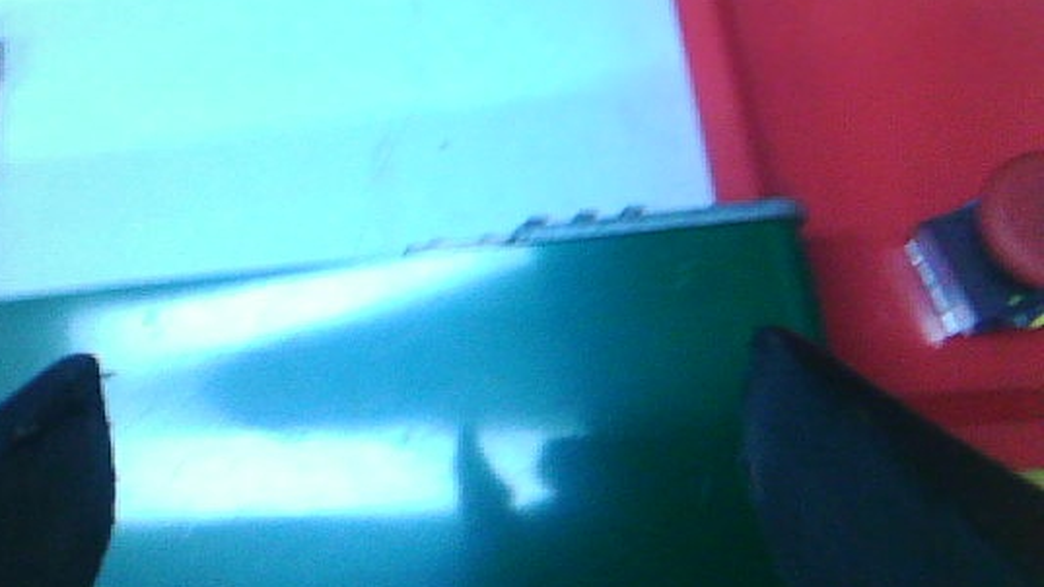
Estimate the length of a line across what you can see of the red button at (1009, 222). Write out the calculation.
True size ≈ 2.8 cm
Edge pixels: (1009, 160), (1009, 273)
Apparent size = 273 − 160 = 113 px
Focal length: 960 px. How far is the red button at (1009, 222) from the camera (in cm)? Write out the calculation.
Depth = focal length × true size / apparent size = 960 × 2.8 / 113 = 23.8 cm
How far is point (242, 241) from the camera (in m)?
0.361
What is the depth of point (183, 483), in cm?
26.9
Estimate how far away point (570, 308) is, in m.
0.263
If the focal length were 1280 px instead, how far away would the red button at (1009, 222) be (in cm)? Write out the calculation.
Depth = focal length × true size / apparent size = 1280 × 2.8 / 113 = 31.7 cm
